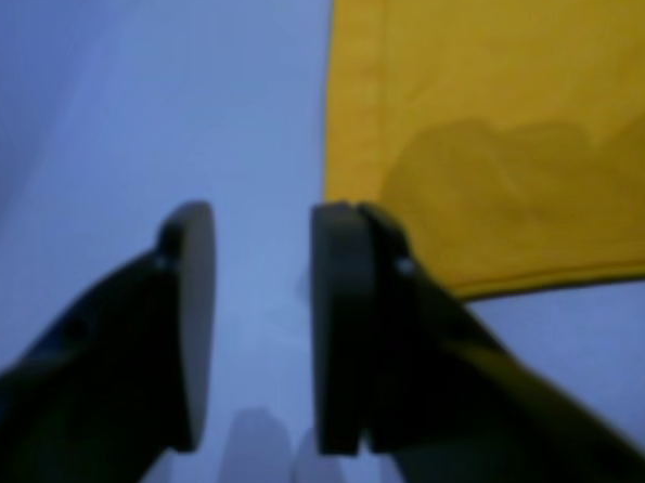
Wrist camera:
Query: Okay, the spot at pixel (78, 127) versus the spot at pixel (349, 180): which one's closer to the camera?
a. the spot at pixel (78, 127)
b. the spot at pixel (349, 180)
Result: b. the spot at pixel (349, 180)
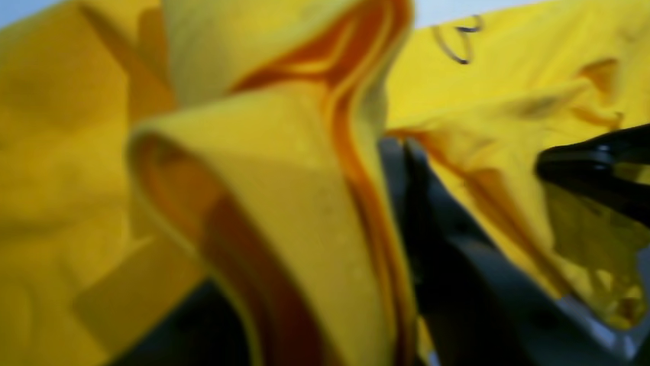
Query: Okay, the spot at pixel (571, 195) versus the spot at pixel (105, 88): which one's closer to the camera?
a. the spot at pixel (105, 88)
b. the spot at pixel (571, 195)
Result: a. the spot at pixel (105, 88)
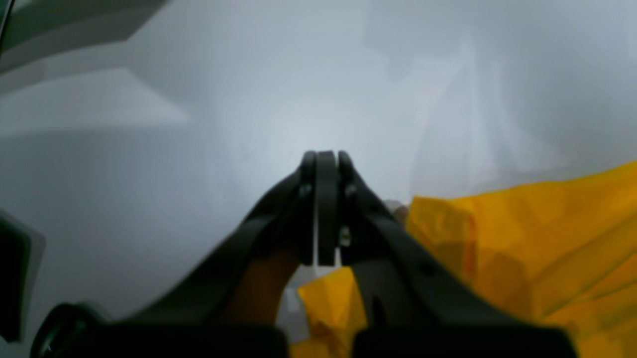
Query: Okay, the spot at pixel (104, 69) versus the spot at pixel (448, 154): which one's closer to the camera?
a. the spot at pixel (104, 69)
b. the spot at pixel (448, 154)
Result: b. the spot at pixel (448, 154)
